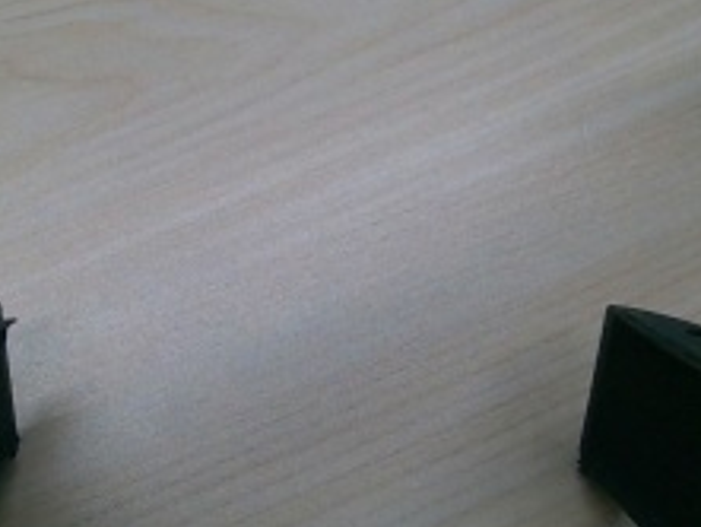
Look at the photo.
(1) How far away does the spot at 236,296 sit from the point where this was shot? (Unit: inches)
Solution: 4.4 in.
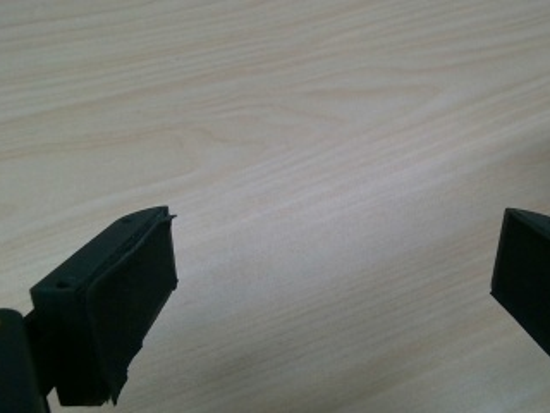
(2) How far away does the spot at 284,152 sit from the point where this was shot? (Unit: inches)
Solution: 6.6 in.
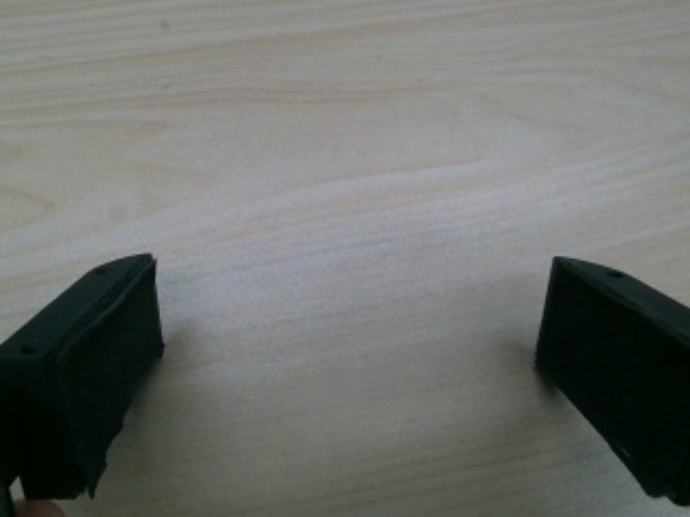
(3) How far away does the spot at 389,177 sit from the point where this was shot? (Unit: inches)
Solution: 4.9 in.
